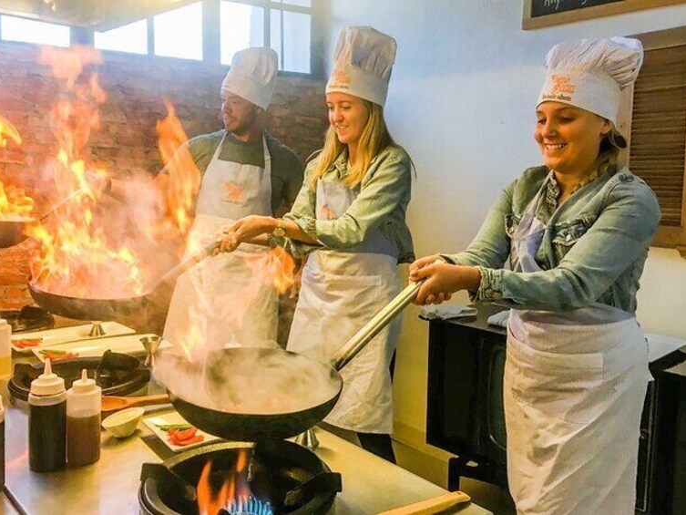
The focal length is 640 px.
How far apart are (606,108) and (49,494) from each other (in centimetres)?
166

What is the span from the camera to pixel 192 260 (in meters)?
2.03

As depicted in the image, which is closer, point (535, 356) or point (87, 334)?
point (535, 356)

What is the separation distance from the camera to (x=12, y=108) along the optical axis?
3.36 meters

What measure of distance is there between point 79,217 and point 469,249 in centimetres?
241

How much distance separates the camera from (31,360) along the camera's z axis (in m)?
2.07

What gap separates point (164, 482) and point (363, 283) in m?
1.65

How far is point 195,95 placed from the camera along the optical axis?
3.97 metres

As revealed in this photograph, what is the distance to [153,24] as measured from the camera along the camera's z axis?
3878mm

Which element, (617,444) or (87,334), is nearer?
(617,444)

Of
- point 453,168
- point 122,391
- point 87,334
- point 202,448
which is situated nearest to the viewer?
point 202,448

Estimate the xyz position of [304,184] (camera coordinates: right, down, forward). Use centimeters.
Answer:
(-17, -33, 294)

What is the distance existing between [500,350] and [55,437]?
1963mm

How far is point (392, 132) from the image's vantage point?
4159 mm

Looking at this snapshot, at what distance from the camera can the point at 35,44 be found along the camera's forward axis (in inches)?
135

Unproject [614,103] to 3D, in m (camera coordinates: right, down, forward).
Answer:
(0.77, -0.44, 1.83)

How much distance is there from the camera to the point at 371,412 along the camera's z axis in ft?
8.61

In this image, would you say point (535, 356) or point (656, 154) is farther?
point (656, 154)

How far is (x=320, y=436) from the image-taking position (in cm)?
154

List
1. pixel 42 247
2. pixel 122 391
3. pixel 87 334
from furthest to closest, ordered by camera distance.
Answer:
pixel 42 247, pixel 87 334, pixel 122 391

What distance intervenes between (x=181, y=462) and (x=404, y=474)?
45cm

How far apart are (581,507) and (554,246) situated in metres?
0.72

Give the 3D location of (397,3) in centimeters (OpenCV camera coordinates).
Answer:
(34, -160, 407)
